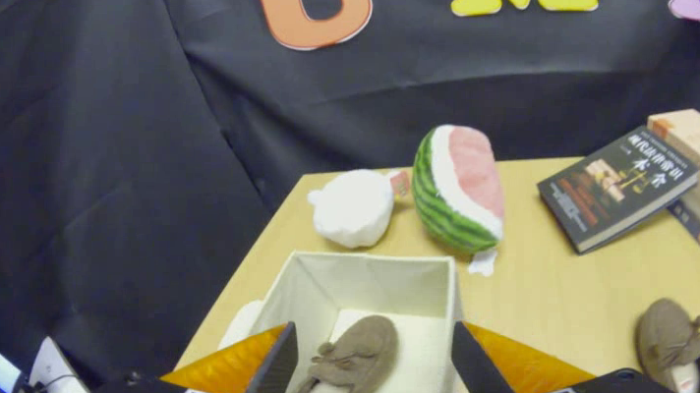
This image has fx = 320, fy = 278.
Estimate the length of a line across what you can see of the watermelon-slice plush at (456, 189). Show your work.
Real span: about 13.7 cm
Opposite edges: (414, 196), (499, 182)
Span in pixels = sqrt((499 - 414)^2 + (196 - 182)^2) = 86 px
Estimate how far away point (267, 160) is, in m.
0.962
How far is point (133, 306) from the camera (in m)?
0.633
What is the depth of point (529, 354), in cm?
10.1
